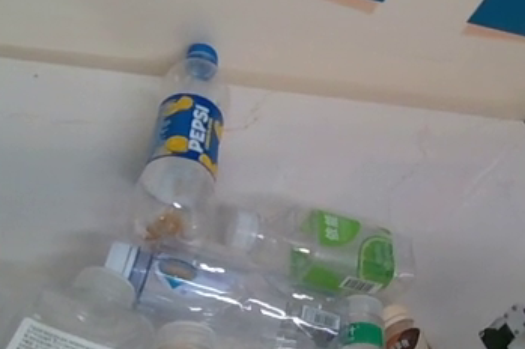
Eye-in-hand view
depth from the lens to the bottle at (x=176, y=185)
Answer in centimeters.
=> About 44.2 centimeters from the camera.
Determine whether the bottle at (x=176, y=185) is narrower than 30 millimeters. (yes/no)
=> No.
